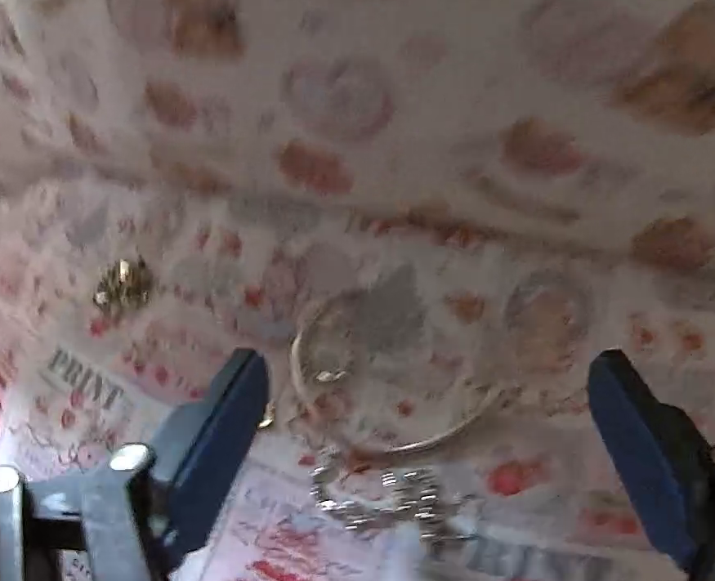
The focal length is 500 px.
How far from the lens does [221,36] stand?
0.428 feet

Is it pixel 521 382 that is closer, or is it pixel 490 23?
pixel 490 23

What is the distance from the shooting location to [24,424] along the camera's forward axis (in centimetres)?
18.2

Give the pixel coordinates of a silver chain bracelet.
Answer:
(388, 515)

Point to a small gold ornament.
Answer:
(122, 284)

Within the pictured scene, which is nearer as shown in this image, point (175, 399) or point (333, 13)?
point (333, 13)

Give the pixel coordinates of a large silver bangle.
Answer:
(433, 431)

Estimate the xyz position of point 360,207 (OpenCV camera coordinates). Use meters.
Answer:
(0.001, -0.031, 0.188)

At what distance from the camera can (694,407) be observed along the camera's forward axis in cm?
12.6

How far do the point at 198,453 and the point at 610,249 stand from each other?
14.0 cm

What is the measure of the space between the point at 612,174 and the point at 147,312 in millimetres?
178

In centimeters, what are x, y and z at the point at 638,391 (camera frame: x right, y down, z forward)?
(5.2, 2.1, 8.4)

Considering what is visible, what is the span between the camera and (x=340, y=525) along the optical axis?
0.140 meters

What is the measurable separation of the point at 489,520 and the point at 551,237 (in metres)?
0.095

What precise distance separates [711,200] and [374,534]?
5.43 inches

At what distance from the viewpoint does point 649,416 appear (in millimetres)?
77

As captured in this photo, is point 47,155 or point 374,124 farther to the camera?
point 47,155

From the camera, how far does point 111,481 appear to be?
0.235 ft

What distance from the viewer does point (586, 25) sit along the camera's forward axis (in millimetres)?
88

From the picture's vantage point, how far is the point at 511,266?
166 mm
